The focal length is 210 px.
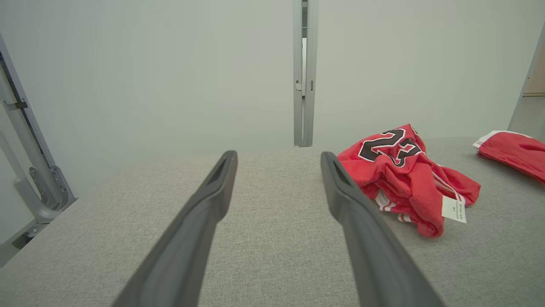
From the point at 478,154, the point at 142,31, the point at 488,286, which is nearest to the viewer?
the point at 488,286

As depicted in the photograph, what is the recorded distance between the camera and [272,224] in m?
0.293

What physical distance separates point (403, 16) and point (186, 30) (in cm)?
73.6

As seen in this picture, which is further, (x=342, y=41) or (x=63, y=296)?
(x=342, y=41)

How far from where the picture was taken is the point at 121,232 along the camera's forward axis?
295 mm

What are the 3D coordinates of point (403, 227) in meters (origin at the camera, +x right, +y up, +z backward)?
(0.176, -0.109, -0.274)

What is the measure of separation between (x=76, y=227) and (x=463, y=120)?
4.263 ft

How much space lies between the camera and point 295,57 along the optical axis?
0.733 metres

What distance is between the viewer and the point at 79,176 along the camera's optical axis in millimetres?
855

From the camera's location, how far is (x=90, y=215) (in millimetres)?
338

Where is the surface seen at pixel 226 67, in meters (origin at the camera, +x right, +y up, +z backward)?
(-0.158, 0.280, -0.731)

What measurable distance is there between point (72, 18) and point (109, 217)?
725 millimetres

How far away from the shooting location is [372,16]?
2.262 ft

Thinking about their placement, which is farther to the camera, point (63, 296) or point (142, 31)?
point (142, 31)

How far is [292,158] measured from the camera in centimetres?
47.4

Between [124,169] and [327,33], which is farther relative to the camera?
[327,33]

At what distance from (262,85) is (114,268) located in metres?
0.661

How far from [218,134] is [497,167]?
2.632ft

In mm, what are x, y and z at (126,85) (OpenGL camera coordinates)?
(-517, 220, -728)

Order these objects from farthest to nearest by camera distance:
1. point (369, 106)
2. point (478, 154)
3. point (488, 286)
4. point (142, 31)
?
point (369, 106) → point (142, 31) → point (478, 154) → point (488, 286)

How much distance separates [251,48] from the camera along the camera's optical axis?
0.712 m

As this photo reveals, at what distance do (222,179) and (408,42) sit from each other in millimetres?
913

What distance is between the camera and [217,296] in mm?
213
